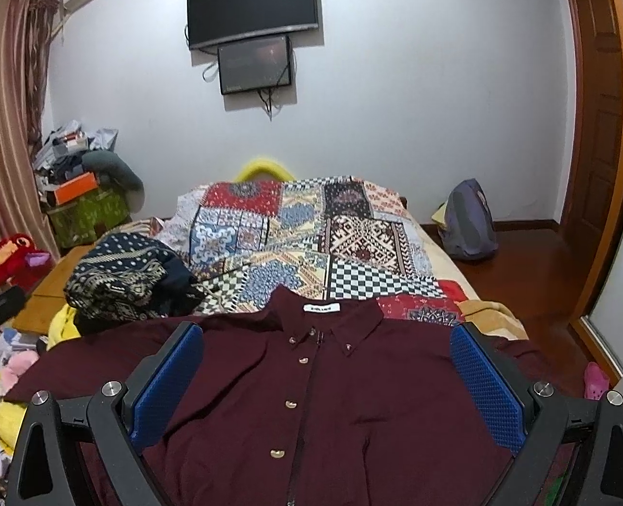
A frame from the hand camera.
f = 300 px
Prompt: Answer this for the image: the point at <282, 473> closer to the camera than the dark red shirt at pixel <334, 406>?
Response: Yep

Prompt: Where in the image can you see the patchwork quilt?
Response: <305, 238>

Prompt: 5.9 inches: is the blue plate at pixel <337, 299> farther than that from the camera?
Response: I don't see a blue plate.

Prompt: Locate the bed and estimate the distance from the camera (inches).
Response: <449, 262>, 27.7 inches

